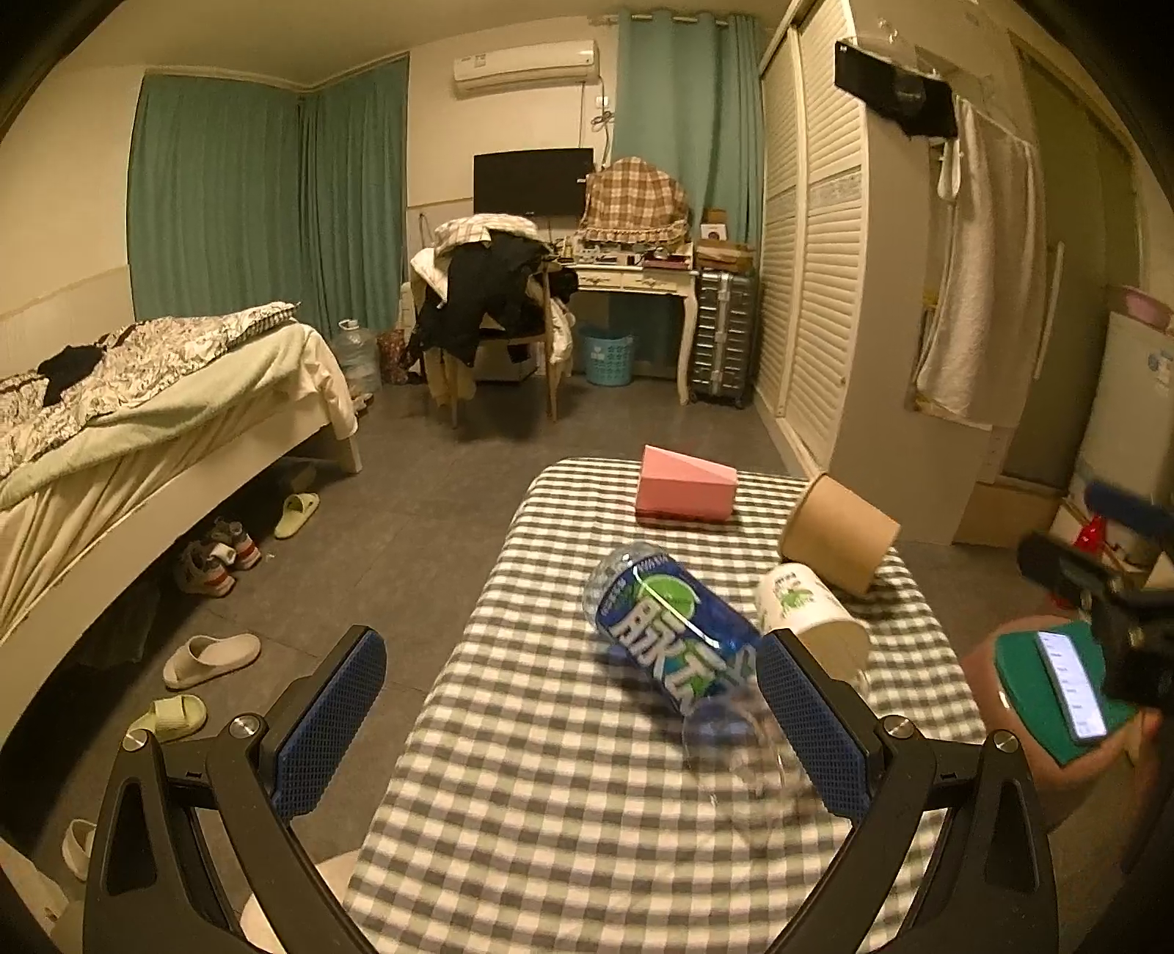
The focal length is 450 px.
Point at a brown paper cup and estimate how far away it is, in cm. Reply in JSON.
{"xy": [840, 532], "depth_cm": 30.7}
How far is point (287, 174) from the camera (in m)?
2.12
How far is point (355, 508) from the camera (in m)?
1.38
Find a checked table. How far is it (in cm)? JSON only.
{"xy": [558, 792], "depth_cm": 20.3}
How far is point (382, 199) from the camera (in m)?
2.41
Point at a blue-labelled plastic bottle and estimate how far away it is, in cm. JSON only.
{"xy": [671, 635], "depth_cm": 23.1}
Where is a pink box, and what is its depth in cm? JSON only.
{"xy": [682, 488], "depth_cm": 41.1}
